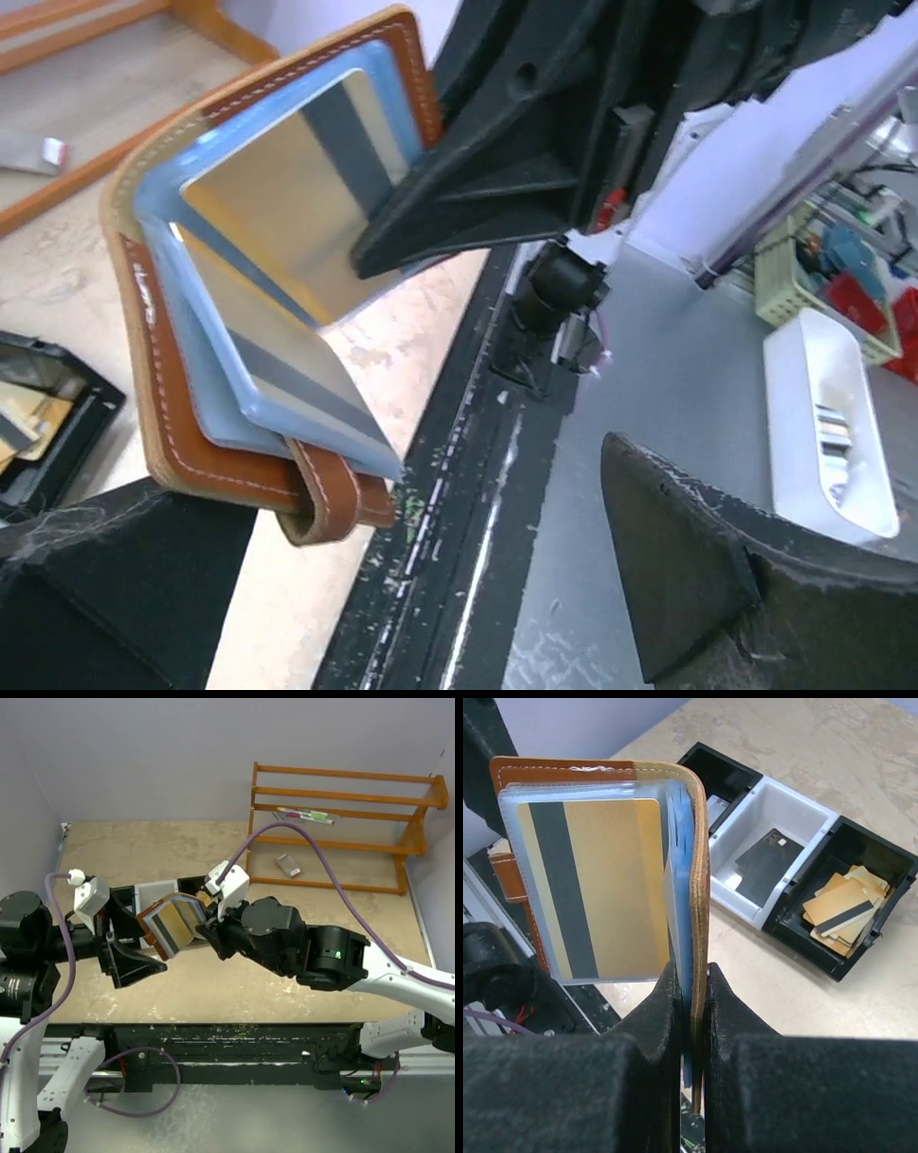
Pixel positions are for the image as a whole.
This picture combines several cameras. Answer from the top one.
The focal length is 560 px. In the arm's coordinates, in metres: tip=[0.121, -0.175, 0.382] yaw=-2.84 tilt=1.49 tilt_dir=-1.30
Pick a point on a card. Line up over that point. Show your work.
Card: at (280, 202)
Where the gripper would land: (289, 658)
Error right in the image ~ -0.052 m
Error up in the image ~ 0.052 m
Image right, in the arm's axes = (cos(yaw), sin(yaw)) = (cos(-2.84), sin(-2.84)) = (-0.955, -0.297)
Image up, in the arm's axes = (-sin(yaw), cos(yaw)) = (0.297, -0.955)
Move = error right * image right + error up * image up = -0.052 * (-0.955, -0.297) + 0.052 * (0.297, -0.955) = (0.065, -0.034) m
Target = tip + move = (0.121, -0.175) + (0.065, -0.034) = (0.186, -0.209) m
Distance to move = sqrt(0.065**2 + (-0.034)**2) = 0.073 m
Lined up before moving (within 0.02 m)? 0.073 >= 0.02, so no
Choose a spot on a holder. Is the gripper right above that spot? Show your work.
Holder: at (145, 358)
Where the gripper would land: (289, 658)
Error right in the image ~ -0.066 m
Error up in the image ~ -0.008 m (measured in the arm's xy plane; from this camera angle, the point appears above the landing spot)
Image right, in the arm's axes = (cos(yaw), sin(yaw)) = (cos(-2.84), sin(-2.84)) = (-0.955, -0.297)
Image up, in the arm's axes = (-sin(yaw), cos(yaw)) = (0.297, -0.955)
Move = error right * image right + error up * image up = -0.066 * (-0.955, -0.297) + (-0.008) * (0.297, -0.955) = (0.061, 0.027) m
Target = tip + move = (0.121, -0.175) + (0.061, 0.027) = (0.182, -0.148) m
Distance to move = sqrt(0.061**2 + 0.027**2) = 0.067 m
Lined up (within 0.02 m)? 0.067 >= 0.02, so no
